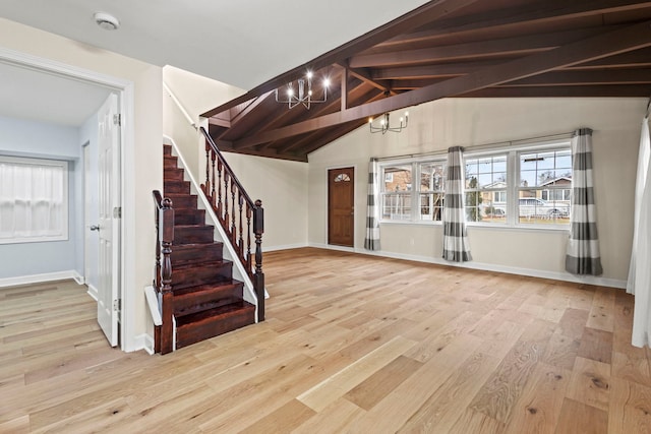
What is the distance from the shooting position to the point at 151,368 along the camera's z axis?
6.77 ft

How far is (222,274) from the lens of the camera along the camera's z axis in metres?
3.15

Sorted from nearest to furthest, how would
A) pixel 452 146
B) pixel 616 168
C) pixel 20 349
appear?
pixel 20 349
pixel 616 168
pixel 452 146

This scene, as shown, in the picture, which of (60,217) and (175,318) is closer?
(175,318)

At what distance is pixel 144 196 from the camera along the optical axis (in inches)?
95.3

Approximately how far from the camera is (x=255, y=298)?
292 centimetres

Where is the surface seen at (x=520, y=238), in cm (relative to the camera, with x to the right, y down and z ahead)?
(316, 35, 489)

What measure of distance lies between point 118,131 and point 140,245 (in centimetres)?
90

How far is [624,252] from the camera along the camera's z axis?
4051mm

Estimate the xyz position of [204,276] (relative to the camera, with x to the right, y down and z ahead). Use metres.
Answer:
(-1.19, 0.59, 2.98)

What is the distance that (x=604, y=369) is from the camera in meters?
2.07

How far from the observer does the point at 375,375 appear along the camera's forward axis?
199cm

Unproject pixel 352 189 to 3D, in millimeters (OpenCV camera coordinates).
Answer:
(648, -660, 7246)

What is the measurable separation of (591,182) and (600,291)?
4.80 feet

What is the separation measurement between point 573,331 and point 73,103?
5.35 metres

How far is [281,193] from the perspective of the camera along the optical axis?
7555mm

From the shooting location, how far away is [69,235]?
4465 millimetres

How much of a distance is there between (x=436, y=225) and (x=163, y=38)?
17.0 feet

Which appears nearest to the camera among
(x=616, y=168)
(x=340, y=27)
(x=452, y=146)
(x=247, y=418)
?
(x=247, y=418)

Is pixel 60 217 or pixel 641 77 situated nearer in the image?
pixel 641 77

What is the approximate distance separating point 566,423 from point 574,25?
3.20m

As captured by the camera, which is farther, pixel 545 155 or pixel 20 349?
pixel 545 155

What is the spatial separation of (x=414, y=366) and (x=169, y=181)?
3.49 meters
